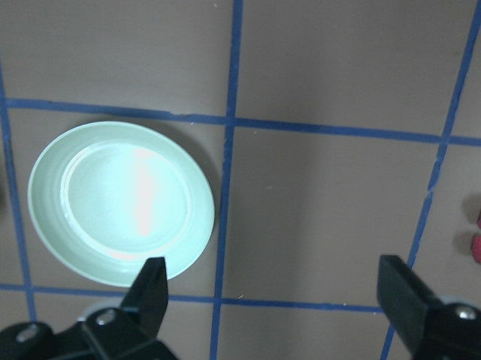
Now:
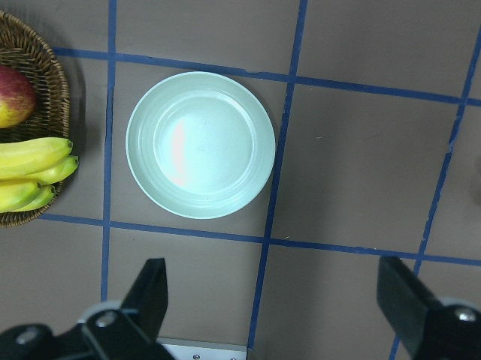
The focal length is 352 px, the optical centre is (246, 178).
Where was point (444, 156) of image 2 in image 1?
[423, 203]
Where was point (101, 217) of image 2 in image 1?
[21, 283]
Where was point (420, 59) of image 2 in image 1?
[391, 90]
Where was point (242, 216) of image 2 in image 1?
[186, 276]
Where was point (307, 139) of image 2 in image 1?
[255, 189]
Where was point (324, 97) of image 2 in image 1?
[272, 141]
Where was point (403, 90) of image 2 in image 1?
[371, 128]
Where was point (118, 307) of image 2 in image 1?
on the gripper
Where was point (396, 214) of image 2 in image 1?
[366, 268]
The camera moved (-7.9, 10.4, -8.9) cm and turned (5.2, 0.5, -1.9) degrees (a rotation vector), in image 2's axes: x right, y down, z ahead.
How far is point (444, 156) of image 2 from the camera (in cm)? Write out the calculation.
Same point in image 1: (423, 203)
Lens distortion: small
With the camera's turn undone = (423, 203) rotated by (-5.2, -0.5, 1.9) degrees = (420, 241)
Shift in y = 241 - 156 = 85 px
Pixels from centre = 241 - 178 = 63 px
Depth = (focal length * move down - pixels from centre * move ahead) / shift = (352 * 10.4 - 63 * (-8.9)) / 85 = (3660.8 - (-560.7)) / 85 = 4221.5 / 85 = 49.7 cm
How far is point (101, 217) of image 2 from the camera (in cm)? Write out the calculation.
Same point in image 1: (21, 283)
Lens distortion: small
With the camera's turn undone = (21, 283) rotated by (-5.2, -0.5, 1.9) degrees = (5, 312)
Shift in x = 5 - 101 = -96 px
Pixels from centre = 5 - 246 = -241 px
Depth = (focal length * move right - pixels from centre * move ahead) / shift = (352 * (-7.9) - (-241) * (-8.9)) / (-96) = (-2780.8 - 2144.9) / (-96) = -4925.7 / (-96) = 51.3 cm
